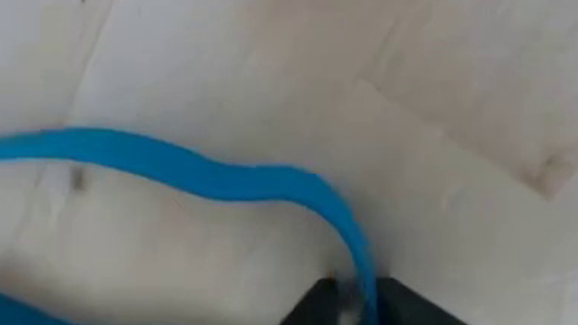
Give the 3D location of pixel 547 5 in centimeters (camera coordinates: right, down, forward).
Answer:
(4.5, -2.7, 8.6)

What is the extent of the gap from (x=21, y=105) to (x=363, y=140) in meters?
0.067

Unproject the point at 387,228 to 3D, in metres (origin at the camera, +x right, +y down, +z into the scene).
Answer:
(0.020, 0.014, 0.099)

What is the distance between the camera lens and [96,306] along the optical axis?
4.32 inches

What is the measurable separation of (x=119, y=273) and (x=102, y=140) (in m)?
0.031

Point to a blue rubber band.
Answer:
(95, 159)

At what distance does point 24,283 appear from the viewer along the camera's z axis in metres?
0.110

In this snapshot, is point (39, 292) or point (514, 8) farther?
point (39, 292)

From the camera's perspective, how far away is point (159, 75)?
0.311ft

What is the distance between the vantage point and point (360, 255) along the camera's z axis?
0.322ft

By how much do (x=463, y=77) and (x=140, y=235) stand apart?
7.2cm

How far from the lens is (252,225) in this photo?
10.1 cm

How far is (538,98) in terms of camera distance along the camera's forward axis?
0.295 ft

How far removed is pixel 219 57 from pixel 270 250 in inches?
1.58

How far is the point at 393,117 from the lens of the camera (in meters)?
0.093

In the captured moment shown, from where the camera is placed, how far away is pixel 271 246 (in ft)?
0.334

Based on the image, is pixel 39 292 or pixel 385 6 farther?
pixel 39 292
